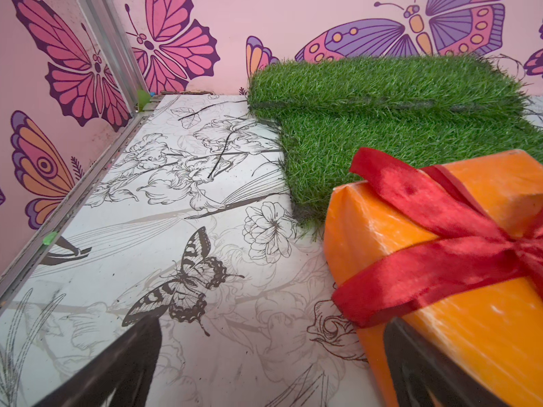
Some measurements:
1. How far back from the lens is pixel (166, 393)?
In camera coordinates, pixel (166, 393) has a depth of 144 mm.
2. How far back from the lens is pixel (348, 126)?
In camera coordinates, pixel (348, 126) has a depth of 280 mm.
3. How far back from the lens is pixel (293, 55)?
In camera coordinates, pixel (293, 55) has a depth of 353 mm.
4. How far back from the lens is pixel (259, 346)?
In camera coordinates, pixel (259, 346) has a depth of 156 mm.
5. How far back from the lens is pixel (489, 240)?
In camera coordinates, pixel (489, 240) has a depth of 103 mm.
